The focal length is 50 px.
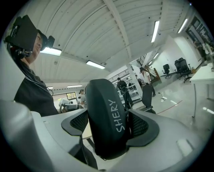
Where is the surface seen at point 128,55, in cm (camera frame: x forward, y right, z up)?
(299.5, 136.1, 192.4)

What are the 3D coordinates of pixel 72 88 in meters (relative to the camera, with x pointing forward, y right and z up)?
(4.611, -3.641, -0.378)

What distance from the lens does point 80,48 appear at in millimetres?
1390

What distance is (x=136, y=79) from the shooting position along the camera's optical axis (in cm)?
302.8

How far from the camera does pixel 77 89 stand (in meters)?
5.15

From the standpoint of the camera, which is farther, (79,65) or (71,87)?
(71,87)

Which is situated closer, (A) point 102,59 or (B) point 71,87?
(A) point 102,59

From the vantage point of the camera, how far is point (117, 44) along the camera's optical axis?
185.4 cm

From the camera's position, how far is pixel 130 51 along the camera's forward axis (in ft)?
7.54

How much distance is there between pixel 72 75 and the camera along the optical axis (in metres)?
2.64

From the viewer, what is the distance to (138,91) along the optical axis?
2939mm

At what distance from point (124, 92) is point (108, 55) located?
2.01 m

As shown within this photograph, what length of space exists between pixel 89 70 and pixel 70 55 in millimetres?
1577

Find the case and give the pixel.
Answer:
[106, 124]

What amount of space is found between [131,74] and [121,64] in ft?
3.32

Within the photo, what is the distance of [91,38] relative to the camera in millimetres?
1239

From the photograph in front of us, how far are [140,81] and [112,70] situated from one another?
3.31 m
